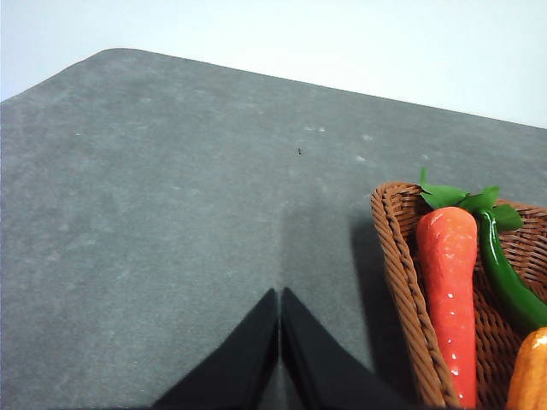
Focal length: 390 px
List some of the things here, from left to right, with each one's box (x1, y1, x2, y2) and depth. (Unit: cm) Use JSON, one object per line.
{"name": "brown wicker basket", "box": [371, 182, 547, 408], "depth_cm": 30.9}
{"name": "orange vegetable", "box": [416, 207, 477, 408], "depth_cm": 26.6}

